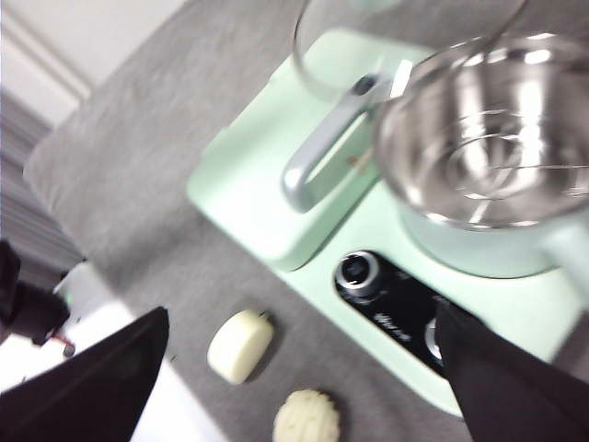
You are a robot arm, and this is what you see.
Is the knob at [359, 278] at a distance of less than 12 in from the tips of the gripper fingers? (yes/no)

Yes.

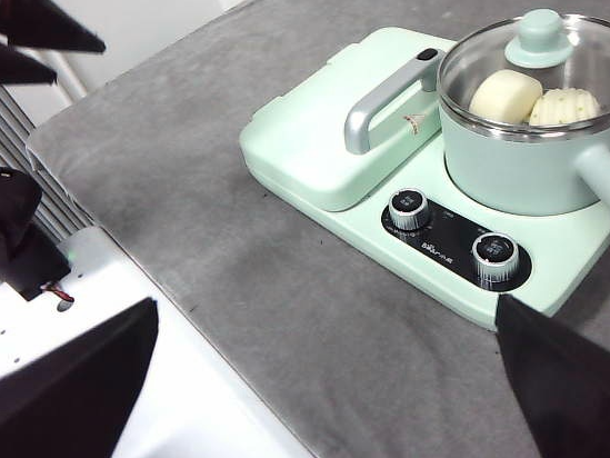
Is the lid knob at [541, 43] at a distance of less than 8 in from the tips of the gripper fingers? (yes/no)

No.

